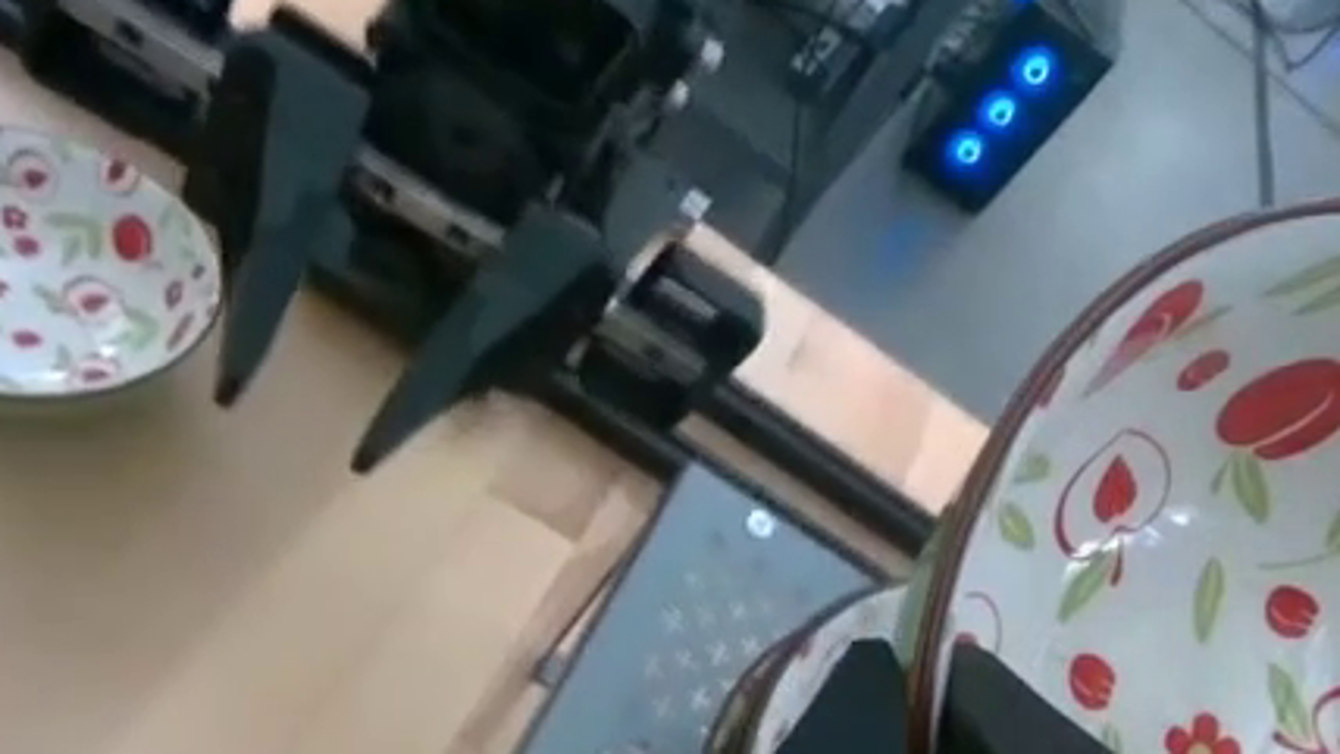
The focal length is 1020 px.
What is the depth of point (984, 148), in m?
2.357
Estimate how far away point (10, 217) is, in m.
0.377
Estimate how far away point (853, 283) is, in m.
2.077
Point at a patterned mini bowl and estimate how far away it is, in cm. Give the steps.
Pixel: (10, 273)
Edges: (10, 129), (10, 398)
Size in the image = 398 − 129 = 269 px
Physical size ≈ 9.9 cm
Distance = focal length × physical size / size in the image = 1020 × 9.9 / 269 = 37.5 cm
